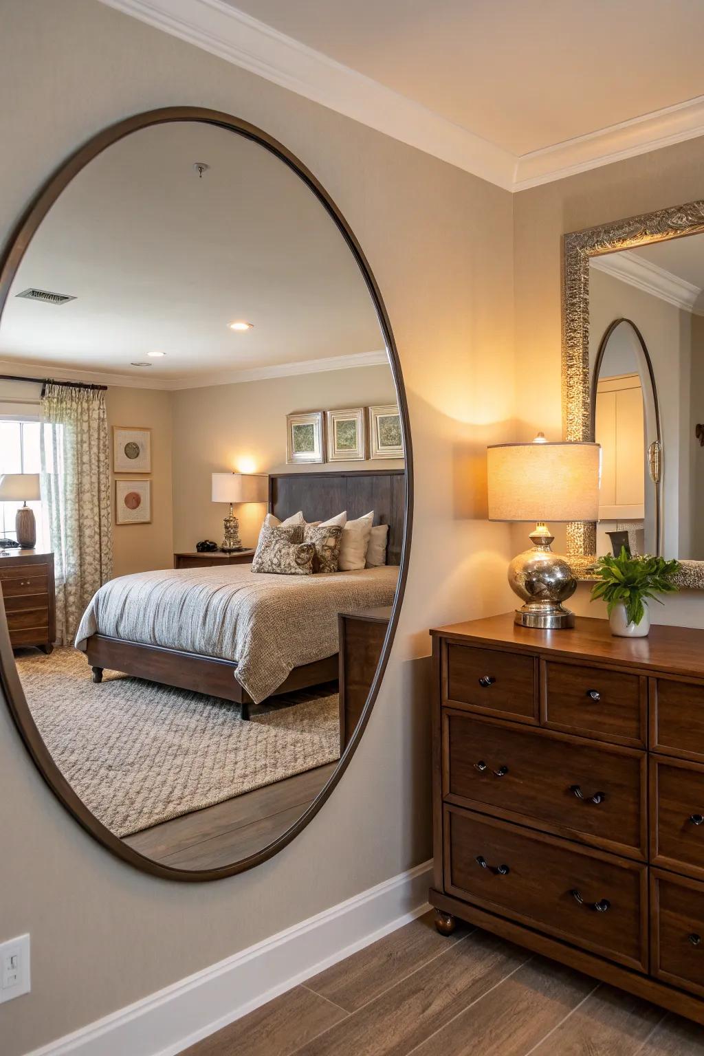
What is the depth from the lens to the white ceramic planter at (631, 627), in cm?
241.2
